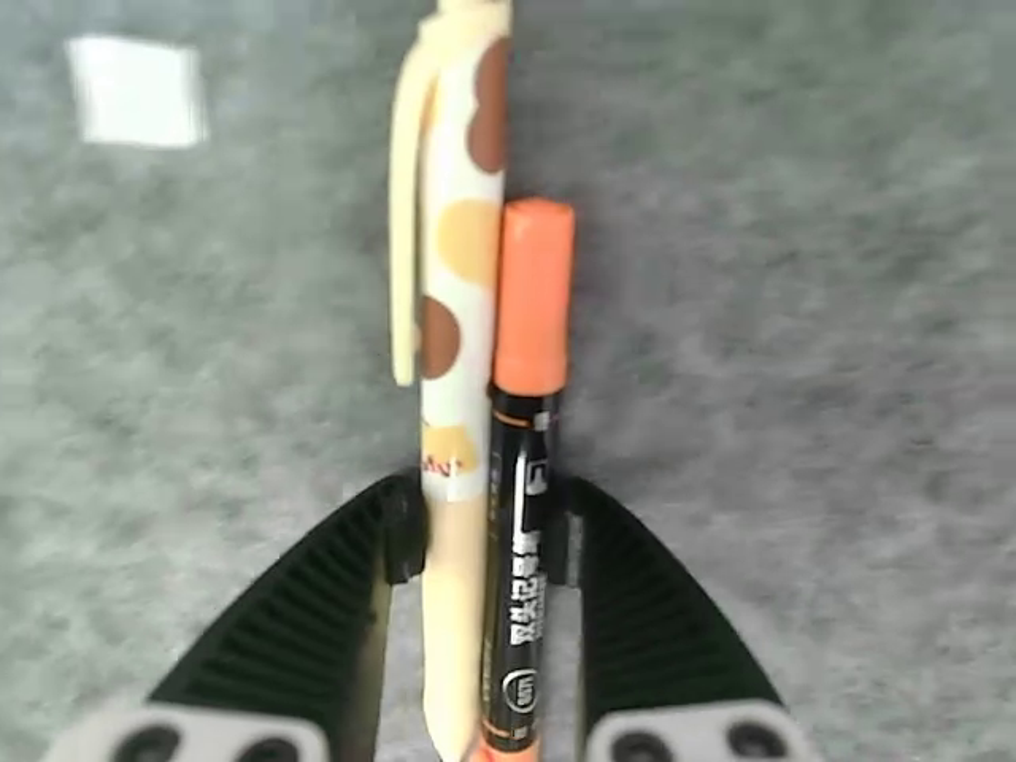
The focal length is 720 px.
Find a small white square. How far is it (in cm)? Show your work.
Location: (135, 89)
Edges: (73, 91), (202, 91)
Apparent size = 202 - 73 = 129 px
Actual size: about 2.3 cm
Distance from the camera = focal length * actual size / apparent size = 720 * 2.3 / 129 = 12.8 cm
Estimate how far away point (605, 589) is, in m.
0.103
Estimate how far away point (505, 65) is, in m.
0.112
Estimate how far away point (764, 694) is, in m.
0.081
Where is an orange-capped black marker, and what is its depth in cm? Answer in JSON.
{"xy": [527, 399], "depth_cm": 11.9}
